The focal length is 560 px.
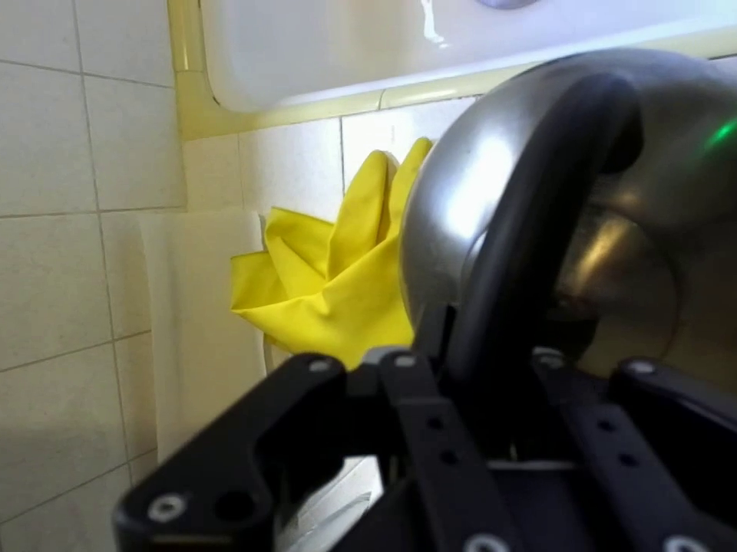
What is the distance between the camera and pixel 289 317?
0.42 m

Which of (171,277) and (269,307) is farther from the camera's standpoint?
(171,277)

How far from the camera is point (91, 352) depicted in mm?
453

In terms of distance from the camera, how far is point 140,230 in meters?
0.49

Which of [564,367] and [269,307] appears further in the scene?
[269,307]

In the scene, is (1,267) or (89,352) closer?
(1,267)

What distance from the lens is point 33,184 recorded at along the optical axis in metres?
0.41

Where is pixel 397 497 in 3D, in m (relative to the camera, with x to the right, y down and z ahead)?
(0.004, 0.035, 0.089)

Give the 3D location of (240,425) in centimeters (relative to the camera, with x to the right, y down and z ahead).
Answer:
(-2.3, 2.7, 10.2)

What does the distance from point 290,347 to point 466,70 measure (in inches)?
9.58

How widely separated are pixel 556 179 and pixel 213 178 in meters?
0.45

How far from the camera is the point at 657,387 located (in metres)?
0.12

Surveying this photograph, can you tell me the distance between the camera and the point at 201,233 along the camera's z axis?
0.51m

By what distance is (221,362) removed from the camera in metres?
0.51

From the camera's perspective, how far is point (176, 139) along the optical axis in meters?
0.52

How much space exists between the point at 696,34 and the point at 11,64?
1.455ft

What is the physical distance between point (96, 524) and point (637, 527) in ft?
1.64
